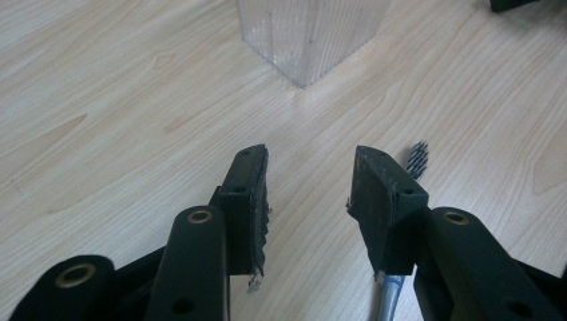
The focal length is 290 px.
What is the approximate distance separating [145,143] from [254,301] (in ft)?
0.433

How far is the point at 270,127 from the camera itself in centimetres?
21.9

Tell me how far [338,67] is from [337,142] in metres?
0.073

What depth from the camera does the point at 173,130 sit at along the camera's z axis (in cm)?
21.4

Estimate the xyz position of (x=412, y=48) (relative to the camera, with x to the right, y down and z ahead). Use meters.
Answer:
(0.118, -0.100, 0.260)

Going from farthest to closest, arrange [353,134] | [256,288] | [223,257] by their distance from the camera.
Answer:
[353,134], [256,288], [223,257]

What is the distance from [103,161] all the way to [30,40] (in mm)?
140

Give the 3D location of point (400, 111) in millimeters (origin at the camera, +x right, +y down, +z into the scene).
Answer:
(95, -39, 231)

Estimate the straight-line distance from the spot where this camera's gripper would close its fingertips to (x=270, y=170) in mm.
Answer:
94

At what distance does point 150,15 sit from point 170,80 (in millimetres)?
80

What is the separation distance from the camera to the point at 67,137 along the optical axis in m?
0.208

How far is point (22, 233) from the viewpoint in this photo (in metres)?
0.179

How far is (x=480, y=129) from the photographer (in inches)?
8.98

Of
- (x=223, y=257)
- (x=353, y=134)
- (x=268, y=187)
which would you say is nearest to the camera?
(x=223, y=257)

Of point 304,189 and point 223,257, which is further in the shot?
point 304,189

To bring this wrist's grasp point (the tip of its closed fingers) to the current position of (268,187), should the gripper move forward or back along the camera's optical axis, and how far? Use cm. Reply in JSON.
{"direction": "forward", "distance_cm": 8.7}

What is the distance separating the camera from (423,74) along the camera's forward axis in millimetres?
248

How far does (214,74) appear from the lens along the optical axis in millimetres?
238

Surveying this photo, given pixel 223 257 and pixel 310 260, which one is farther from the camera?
pixel 310 260

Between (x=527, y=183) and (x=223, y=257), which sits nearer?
(x=223, y=257)

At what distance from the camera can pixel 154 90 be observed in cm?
22.8

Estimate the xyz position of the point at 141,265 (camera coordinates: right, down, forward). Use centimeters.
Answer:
(-3.3, 2.5, 6.7)

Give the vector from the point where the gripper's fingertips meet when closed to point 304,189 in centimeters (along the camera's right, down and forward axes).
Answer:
(0.5, 1.3, 8.8)

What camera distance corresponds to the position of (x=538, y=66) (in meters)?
0.259

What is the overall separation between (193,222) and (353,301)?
13.9 cm

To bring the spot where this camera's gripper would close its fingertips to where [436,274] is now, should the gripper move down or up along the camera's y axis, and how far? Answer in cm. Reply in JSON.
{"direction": "down", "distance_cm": 2.0}

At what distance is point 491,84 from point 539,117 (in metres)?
0.044
